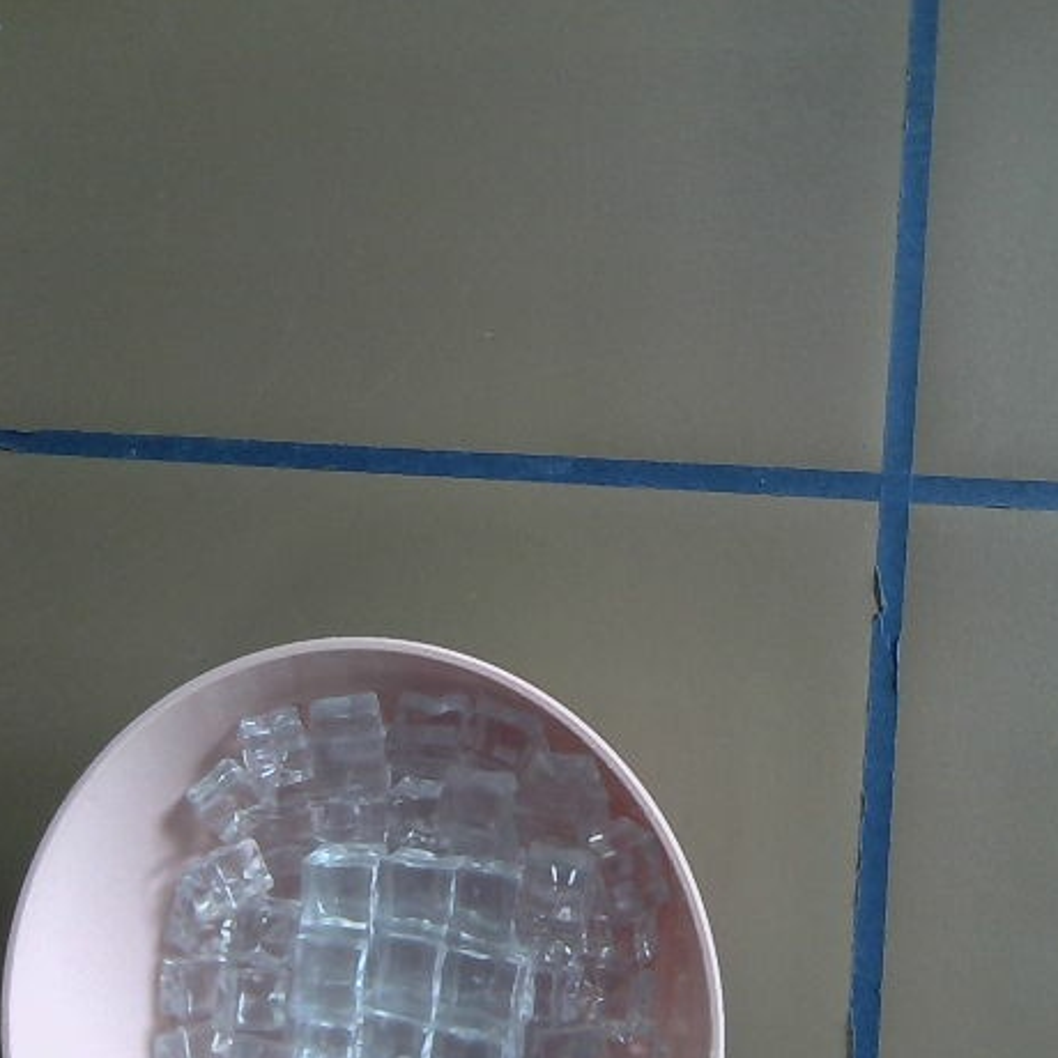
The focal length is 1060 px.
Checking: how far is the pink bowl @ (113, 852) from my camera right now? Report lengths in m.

0.325 m

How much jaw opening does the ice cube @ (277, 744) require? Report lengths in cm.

2.1 cm

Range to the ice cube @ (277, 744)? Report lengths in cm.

33.9 cm

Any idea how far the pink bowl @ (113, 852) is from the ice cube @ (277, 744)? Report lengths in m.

0.056 m

